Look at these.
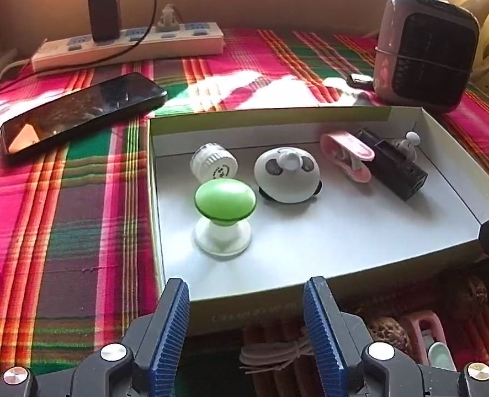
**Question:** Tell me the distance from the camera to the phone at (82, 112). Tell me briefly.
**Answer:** 27.8 centimeters or so.

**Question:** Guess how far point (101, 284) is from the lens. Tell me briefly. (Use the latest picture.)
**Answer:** 17.4 centimeters from the camera.

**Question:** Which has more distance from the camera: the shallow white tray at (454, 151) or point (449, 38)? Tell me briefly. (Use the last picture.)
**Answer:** Point (449, 38) is further.

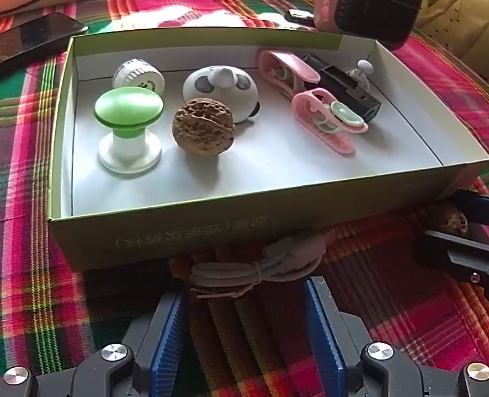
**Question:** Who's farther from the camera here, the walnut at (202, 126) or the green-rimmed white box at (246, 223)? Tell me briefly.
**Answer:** The walnut, by depth.

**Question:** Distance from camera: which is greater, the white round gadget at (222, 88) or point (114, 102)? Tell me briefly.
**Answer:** The white round gadget at (222, 88) is deeper.

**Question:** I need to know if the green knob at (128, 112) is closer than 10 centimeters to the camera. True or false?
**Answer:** False

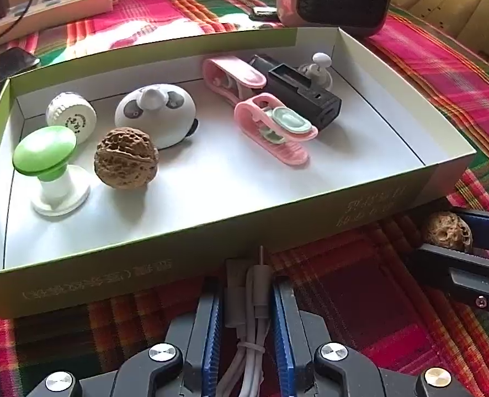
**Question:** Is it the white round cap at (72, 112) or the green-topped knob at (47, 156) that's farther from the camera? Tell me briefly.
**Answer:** That would be the white round cap.

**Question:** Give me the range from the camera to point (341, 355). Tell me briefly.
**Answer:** I'd estimate 7.6 centimeters.

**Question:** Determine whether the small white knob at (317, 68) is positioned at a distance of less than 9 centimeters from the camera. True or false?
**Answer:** False

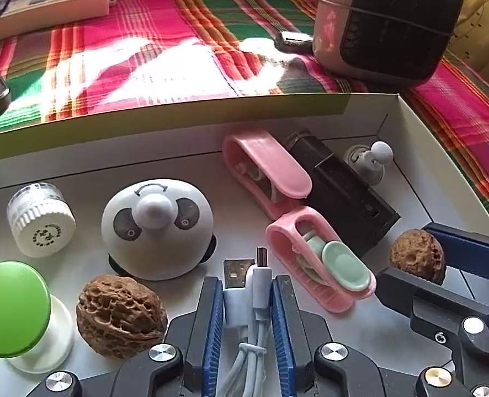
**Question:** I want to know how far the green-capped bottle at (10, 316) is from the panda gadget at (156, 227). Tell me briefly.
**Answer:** I'd say 6.3 centimeters.

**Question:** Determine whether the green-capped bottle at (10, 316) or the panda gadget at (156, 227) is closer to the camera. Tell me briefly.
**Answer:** The green-capped bottle is closer.

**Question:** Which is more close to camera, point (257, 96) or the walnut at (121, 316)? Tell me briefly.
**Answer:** The walnut at (121, 316) is nearer the lens.

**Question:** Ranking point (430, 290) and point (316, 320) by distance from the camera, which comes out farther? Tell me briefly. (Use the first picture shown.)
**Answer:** Point (430, 290) is the more distant one.

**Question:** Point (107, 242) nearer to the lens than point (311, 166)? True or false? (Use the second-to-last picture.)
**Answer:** True

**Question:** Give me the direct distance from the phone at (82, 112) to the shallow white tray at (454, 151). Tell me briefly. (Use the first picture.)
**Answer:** My estimate is 32.7 centimeters.

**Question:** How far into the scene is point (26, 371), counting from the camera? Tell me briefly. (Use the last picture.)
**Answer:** About 9.6 centimeters.

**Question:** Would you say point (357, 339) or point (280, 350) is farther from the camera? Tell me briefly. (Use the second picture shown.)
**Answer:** Point (280, 350), by depth.

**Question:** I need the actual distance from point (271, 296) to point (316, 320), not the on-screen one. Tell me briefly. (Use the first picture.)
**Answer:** Around 4.7 centimeters.

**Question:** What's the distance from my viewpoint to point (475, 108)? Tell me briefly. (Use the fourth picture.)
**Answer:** Maybe 28.5 centimeters.

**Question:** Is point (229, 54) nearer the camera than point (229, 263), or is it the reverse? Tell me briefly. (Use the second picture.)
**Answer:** Point (229, 263) is nearer the lens.

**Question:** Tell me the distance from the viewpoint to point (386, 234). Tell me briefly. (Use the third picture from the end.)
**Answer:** Depth: 16.9 centimeters.

